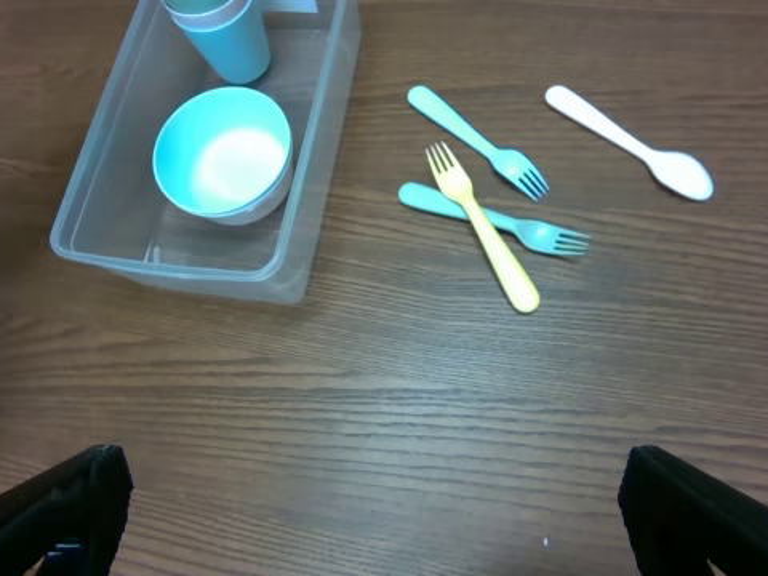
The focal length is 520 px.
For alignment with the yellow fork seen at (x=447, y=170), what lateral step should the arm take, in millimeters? Probably 66 mm to the right.
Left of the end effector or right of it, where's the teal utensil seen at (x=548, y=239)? Confirmed: right.
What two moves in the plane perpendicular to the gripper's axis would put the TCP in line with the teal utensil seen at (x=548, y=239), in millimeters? It's 143 mm to the right and 67 mm down.
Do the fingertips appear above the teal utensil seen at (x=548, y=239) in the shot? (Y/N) N.
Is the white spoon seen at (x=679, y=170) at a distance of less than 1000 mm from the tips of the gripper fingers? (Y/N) Y.
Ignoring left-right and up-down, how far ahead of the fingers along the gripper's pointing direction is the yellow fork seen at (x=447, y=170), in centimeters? It's 37.2 cm.
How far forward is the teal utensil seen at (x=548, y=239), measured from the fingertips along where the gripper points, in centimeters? 32.3 cm.
